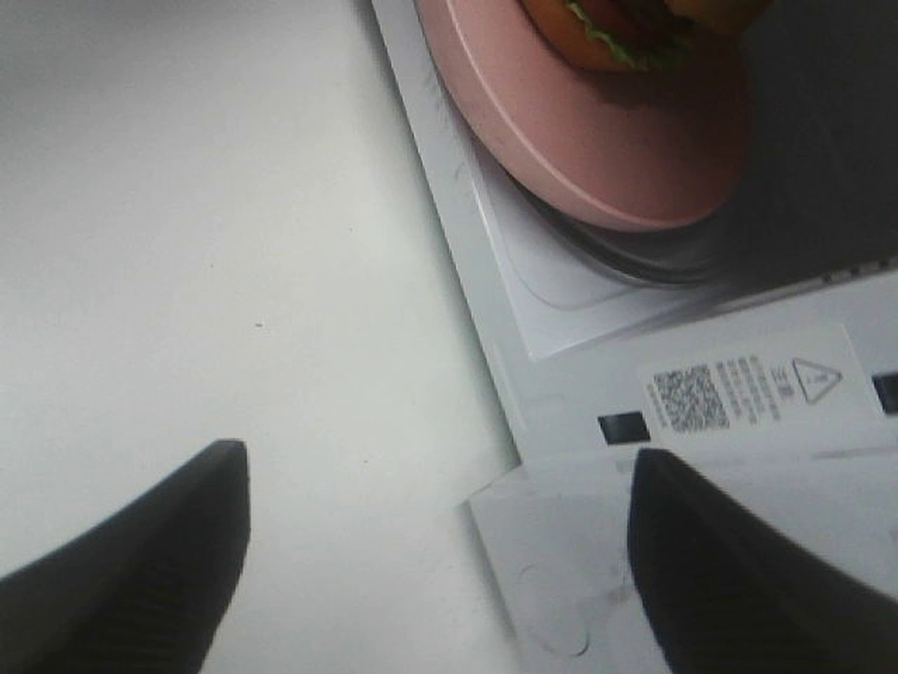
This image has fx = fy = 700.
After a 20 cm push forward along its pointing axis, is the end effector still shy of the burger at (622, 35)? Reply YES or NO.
YES
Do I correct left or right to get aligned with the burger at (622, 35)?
right
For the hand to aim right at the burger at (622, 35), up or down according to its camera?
up
